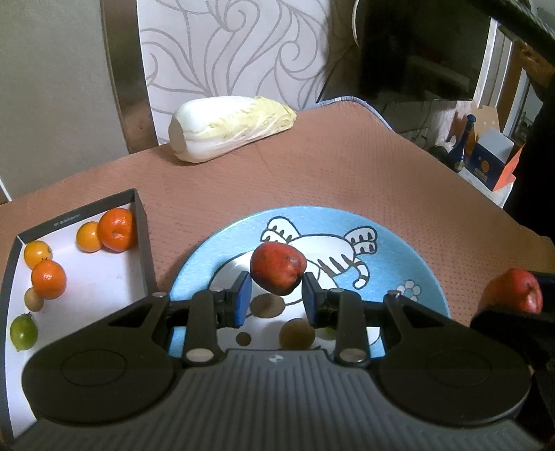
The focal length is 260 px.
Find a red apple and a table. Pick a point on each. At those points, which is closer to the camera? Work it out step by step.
Red apple: pixel (278, 268), depth ≈ 14.5 cm
Table: pixel (347, 173), depth ≈ 33.1 cm
Depths: 14.5 < 33.1
Closer: red apple
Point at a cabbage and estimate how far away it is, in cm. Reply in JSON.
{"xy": [229, 127], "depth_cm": 31.8}
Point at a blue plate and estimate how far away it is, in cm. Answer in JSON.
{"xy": [409, 257], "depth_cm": 19.6}
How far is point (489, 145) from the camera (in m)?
0.949
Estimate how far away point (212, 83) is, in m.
0.457
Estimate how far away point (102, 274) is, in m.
0.204
